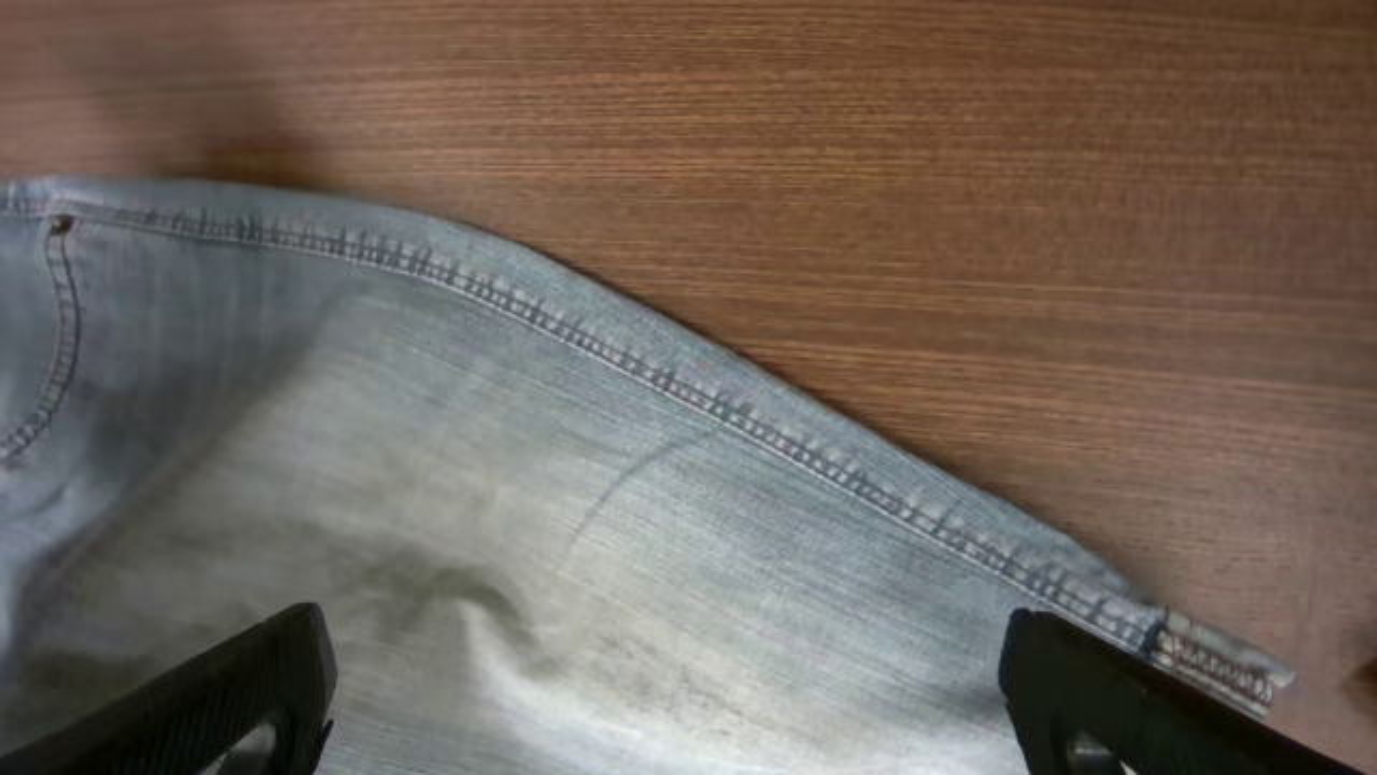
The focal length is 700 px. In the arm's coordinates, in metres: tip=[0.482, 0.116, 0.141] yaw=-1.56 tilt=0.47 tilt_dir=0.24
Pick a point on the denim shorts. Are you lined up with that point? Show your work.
Denim shorts: at (351, 416)
Going straight down, the gripper lands at: (732, 497)
Offset right in the image ~ -0.144 m
Offset up in the image ~ 0.026 m
Image right, in the arm's axes = (cos(yaw), sin(yaw)) = (cos(-1.56), sin(-1.56)) = (0.011, -1.000)
Image up, in the arm's axes = (-sin(yaw), cos(yaw)) = (1.000, 0.011)
Move = offset right * image right + offset up * image up = -0.144 * (0.011, -1.000) + 0.026 * (1.000, 0.011) = (0.024, 0.144) m
New position = tip + move = (0.482, 0.116) + (0.024, 0.144) = (0.506, 0.260) m
Length of the move = sqrt(0.024**2 + 0.144**2) = 0.146 m
Lined up (within 0.02 m)? 0.146 >= 0.02, so no
